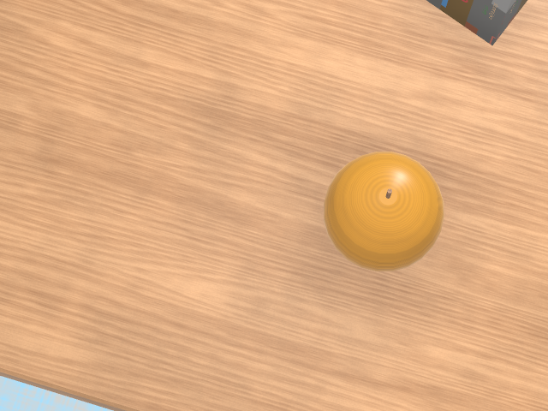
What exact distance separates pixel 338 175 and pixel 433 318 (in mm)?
100

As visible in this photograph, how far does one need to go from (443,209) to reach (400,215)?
34mm

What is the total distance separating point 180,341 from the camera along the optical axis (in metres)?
0.737

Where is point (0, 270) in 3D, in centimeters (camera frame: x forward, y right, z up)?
(74.8, -15.6, -3.7)

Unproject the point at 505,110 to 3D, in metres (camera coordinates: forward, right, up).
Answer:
(0.774, 0.137, 0.056)

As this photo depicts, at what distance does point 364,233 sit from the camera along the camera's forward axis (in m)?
0.697

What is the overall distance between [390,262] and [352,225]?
0.098ft

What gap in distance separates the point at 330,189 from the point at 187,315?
10.9 centimetres

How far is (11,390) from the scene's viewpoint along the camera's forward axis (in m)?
1.557

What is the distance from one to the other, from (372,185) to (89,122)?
181 millimetres

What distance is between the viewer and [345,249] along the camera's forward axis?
0.711 meters

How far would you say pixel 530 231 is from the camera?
2.473 feet

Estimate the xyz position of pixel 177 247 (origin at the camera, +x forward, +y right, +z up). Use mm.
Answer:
(751, -55, -24)

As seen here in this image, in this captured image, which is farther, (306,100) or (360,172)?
(306,100)

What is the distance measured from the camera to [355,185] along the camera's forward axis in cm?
70.2

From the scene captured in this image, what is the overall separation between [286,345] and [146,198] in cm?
11.8

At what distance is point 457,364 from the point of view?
0.733 meters

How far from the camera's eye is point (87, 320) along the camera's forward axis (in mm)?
740

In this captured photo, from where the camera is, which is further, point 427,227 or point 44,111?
point 44,111

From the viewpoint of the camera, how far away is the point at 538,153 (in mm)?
767

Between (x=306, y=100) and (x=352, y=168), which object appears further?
(x=306, y=100)
